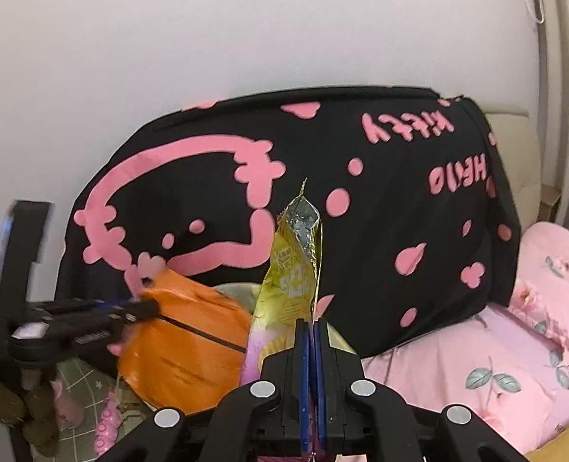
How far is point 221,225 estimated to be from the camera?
1.321 feet

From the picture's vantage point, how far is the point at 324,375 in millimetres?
84

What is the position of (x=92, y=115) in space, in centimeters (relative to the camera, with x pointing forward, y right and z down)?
(38.1, -29.7, -18.1)

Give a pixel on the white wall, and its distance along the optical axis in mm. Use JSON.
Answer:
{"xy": [209, 43], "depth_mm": 427}

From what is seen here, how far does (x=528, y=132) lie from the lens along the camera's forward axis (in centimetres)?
89.6

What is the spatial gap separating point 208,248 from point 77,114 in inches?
11.78

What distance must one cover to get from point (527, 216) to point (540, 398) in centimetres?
84.8

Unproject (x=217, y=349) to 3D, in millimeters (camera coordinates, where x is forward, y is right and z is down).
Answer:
(242, -58, 99)

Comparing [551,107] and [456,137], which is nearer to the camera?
[456,137]

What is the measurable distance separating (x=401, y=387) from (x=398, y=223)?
30.8 cm

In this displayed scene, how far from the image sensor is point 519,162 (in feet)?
2.843

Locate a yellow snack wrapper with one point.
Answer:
(293, 266)

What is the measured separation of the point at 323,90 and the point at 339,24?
171 mm

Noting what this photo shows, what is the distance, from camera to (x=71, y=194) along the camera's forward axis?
403mm

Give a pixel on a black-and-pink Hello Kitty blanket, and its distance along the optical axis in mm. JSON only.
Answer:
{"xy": [357, 217], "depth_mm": 496}

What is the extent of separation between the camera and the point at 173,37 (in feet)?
1.297

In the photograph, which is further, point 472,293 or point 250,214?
point 472,293

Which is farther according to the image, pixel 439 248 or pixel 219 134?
pixel 439 248

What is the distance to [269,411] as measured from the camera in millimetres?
72

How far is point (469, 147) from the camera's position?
0.631 meters
